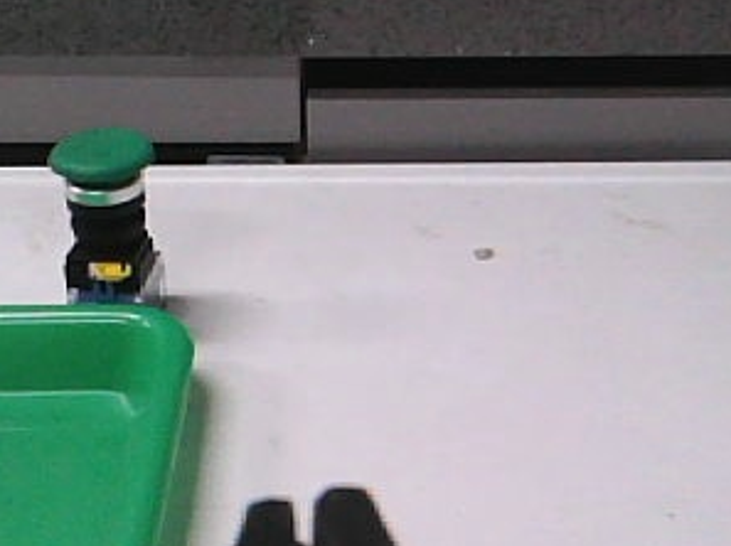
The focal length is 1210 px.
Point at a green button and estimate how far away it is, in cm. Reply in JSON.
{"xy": [107, 156], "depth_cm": 43.7}
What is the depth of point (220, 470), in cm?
40.0
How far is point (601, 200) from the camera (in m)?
0.564
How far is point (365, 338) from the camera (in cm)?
46.7
